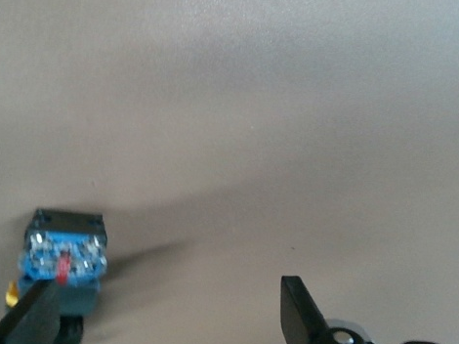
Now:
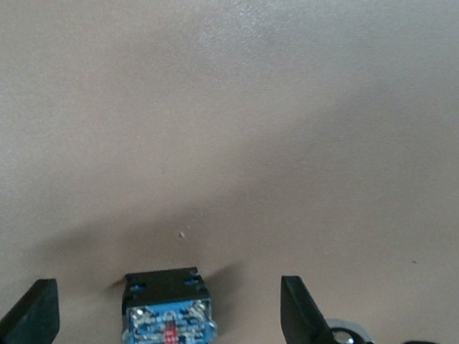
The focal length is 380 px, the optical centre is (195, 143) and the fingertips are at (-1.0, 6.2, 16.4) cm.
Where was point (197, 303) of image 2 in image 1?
[94, 240]
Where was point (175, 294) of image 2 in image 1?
[75, 228]
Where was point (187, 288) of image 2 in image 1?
[87, 226]
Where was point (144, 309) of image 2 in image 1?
[43, 235]
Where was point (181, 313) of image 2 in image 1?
[77, 245]
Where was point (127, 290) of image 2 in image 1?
[33, 219]
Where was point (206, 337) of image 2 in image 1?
[96, 272]
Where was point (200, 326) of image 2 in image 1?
[92, 261]
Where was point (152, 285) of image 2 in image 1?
[56, 219]
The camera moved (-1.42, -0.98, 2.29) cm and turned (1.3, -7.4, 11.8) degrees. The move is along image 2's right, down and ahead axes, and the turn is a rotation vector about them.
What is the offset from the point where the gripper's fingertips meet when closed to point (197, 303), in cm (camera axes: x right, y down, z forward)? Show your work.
In image 1: (94, 240)
Lens distortion: small
Corrected for the turn = (94, 240) rotated by (-1.3, 7.4, -11.8) degrees = (167, 260)
Disparity in y = 260 - 303 = -43 px
Pixels from centre = 260 - 143 = 117 px
Depth = (focal length * move down - pixels from centre * move ahead) / disparity = (380 * (-0.98) - 117 * 2.29) / (-43) = (-372.4 - 267.93) / (-43) = -640.33 / (-43) = 14.9 cm
Right of the camera = (x - centre x) * depth / focal length = (197 - 195) * 14.9 / 380 = 0.1 cm
Down from the camera = (y - centre y) * depth / focal length = (303 - 143) * 14.9 / 380 = 6.3 cm
Offset = (right, down, depth) - fingertips = (0.1, 6.3, 14.9) - (-1.0, 6.2, 16.4) = (1.1, 0.1, -1.5) cm
If I closed now, would that point be between the fingertips? yes
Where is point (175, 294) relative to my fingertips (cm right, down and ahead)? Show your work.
In image 1: (75, 228)
Lens distortion: small
Corrected for the turn = (75, 228) rotated by (-1.3, 7.4, -11.8) degrees = (146, 252)
Disparity in y = 252 - 294 = -42 px
Pixels from centre = 252 - 143 = 109 px
Depth = (focal length * move down - pixels from centre * move ahead) / disparity = (380 * (-0.98) - 109 * 2.29) / (-42) = (-372.4 - 249.61) / (-42) = -622.01 / (-42) = 14.8 cm
Right of the camera = (x - centre x) * depth / focal length = (175 - 195) * 14.8 / 380 = -0.8 cm
Down from the camera = (y - centre y) * depth / focal length = (294 - 143) * 14.8 / 380 = 5.9 cm
Offset = (right, down, depth) - fingertips = (-0.8, 5.9, 14.8) - (-1.0, 6.2, 16.4) = (0.2, -0.3, -1.6) cm
If I closed now, would that point be between the fingertips? yes
